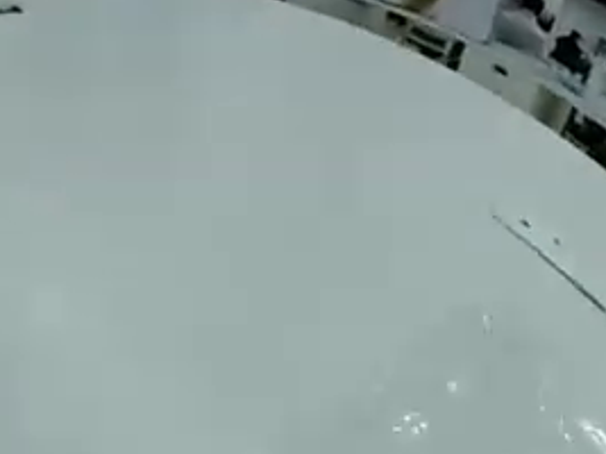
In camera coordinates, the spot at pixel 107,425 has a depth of 14 cm.
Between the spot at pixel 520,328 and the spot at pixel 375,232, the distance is 11 cm.
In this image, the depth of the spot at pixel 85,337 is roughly 17 cm.
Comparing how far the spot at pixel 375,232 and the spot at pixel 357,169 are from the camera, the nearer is the spot at pixel 375,232.
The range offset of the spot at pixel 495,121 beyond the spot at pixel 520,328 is 44 cm.
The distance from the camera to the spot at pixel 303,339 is 21 cm.
